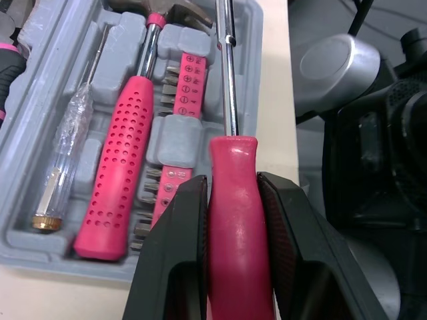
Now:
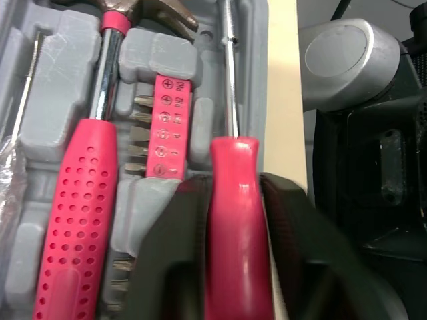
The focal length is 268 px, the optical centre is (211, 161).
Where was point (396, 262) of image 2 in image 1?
[382, 229]
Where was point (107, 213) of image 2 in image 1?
[145, 135]
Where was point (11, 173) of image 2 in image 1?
[84, 105]
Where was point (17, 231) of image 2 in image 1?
[85, 142]
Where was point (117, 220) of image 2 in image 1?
[152, 141]
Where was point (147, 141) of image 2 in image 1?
[174, 94]
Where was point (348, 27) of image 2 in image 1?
[335, 40]
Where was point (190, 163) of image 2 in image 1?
[203, 113]
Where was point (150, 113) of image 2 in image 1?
[177, 76]
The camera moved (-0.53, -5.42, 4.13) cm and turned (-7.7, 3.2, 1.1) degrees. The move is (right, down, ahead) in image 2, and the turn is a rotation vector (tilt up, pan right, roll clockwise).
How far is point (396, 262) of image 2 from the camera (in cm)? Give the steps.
In image 1: (382, 229)
Lens distortion: small
With the camera's turn undone = (382, 229) rotated by (7.7, -3.2, -1.1) degrees = (359, 187)
Parallax in y = 187 - 262 = -75 px
Pixels from centre = 187 - 161 = 26 px
Depth = (focal length * move down - pixels from centre * move ahead) / parallax = (268 * (-5.42) - 26 * 4.13) / (-75) = (-1452.56 - 107.38) / (-75) = -1559.94 / (-75) = 20.8 cm
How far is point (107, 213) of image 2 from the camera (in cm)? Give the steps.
In image 1: (145, 135)
Lens distortion: small
With the camera's turn undone = (145, 135) rotated by (7.7, -3.2, -1.1) degrees = (126, 99)
Parallax in y = 99 - 213 = -114 px
Pixels from centre = 99 - 161 = -62 px
Depth = (focal length * move down - pixels from centre * move ahead) / parallax = (268 * (-5.42) - (-62) * 4.13) / (-114) = (-1452.56 - (-256.06)) / (-114) = -1196.5 / (-114) = 10.5 cm
